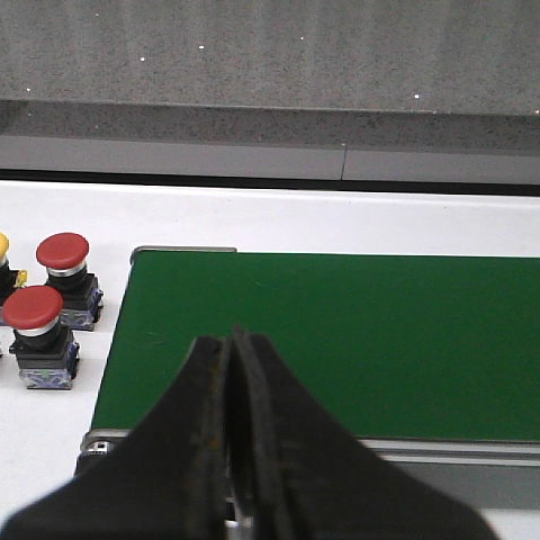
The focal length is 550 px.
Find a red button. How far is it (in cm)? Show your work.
Position in the image: (62, 252)
Edges: (36, 251), (88, 251)
Apparent size = 88 − 36 = 52 px
True size ≈ 3.7 cm
Depth = focal length × true size / apparent size = 550 × 3.7 / 52 = 39.1 cm
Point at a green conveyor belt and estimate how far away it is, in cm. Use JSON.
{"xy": [417, 348], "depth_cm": 34.3}
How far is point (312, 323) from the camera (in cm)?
36.0
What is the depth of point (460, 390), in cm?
31.9
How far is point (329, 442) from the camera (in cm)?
7.4
